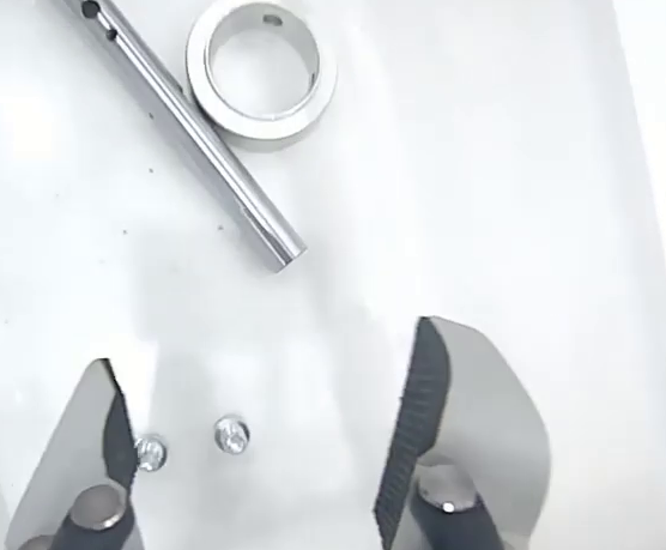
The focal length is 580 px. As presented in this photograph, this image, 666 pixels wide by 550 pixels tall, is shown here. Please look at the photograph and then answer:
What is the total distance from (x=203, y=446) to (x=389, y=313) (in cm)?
8.4

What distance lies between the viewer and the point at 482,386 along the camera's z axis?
0.101 m

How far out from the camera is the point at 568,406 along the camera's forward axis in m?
0.233

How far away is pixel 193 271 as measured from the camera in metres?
0.202

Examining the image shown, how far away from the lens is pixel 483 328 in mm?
226

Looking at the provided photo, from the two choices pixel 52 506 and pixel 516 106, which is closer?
pixel 52 506

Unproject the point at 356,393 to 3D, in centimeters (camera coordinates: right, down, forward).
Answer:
(0.8, 4.7, 21.2)

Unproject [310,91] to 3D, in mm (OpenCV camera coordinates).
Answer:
(-9, -62, 210)

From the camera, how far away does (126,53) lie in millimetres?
197

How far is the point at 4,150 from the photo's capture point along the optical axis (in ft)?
0.625

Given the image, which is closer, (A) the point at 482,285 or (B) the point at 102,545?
(B) the point at 102,545

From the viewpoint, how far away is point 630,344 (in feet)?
0.795

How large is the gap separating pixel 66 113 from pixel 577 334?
210mm

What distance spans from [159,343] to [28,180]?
72 millimetres

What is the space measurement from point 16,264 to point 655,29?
0.893 ft

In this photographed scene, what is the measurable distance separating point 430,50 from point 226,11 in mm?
78

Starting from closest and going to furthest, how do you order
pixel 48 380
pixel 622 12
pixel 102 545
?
pixel 102 545 < pixel 48 380 < pixel 622 12

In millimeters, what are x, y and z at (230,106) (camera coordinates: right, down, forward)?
(-37, -57, 208)

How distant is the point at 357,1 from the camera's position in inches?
8.87

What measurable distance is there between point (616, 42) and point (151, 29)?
187mm

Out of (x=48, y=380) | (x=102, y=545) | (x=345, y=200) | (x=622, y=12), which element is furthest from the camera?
(x=622, y=12)

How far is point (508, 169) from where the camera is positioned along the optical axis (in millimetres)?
234

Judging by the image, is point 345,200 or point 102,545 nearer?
point 102,545
